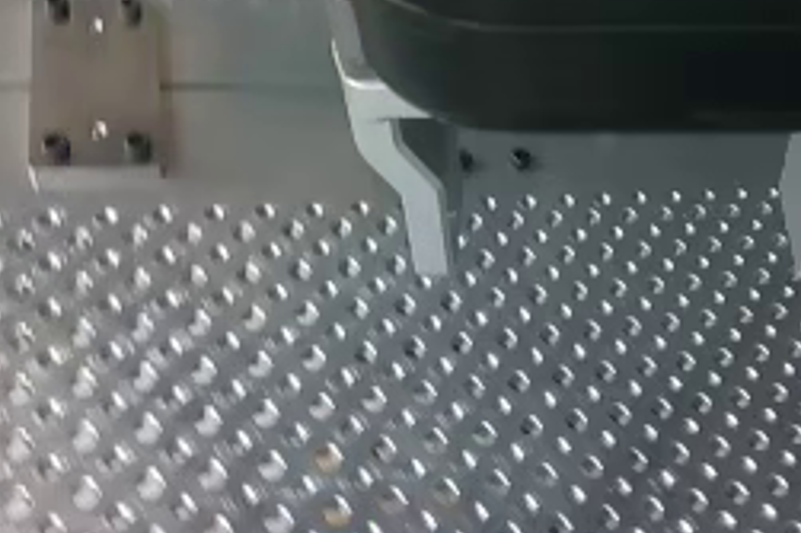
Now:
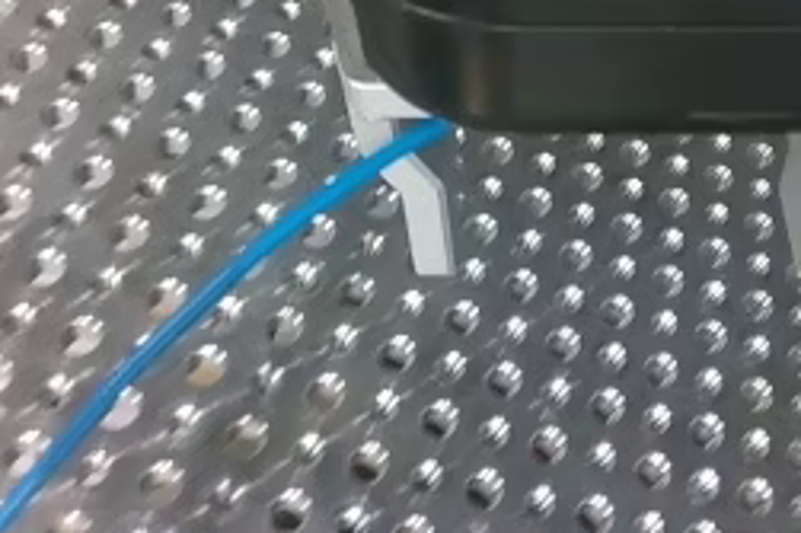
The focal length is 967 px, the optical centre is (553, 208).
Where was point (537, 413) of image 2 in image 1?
out of view
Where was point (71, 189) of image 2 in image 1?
[316, 516]
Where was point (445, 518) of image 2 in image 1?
out of view
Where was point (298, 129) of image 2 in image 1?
[479, 507]
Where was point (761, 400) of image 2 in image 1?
out of view
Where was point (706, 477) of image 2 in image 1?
out of view
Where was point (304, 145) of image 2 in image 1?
[479, 522]
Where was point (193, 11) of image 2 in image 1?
[436, 389]
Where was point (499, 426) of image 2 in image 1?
out of view
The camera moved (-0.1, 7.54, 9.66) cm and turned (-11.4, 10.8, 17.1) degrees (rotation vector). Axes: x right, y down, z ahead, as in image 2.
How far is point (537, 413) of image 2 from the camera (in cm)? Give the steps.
Match in image 1: out of view, so can't triangulate
Depth by eye ≈ 24.7 cm
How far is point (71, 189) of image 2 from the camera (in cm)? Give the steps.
Match in image 1: (316, 516)
Lens distortion: small
Corrected for the turn = (316, 516) rotated by (11.4, -10.8, -17.1) degrees = (207, 410)
Parallax in y = 410 - 189 = 221 px
Pixels from centre = 410 - 208 = 202 px
Depth = (focal length × move down - pixels from centre × move ahead) / parallax = (967 × 7.54 - 202 × 9.66) / 221 = (7291.18 - 1951.32) / 221 = 5339.86 / 221 = 24.2 cm
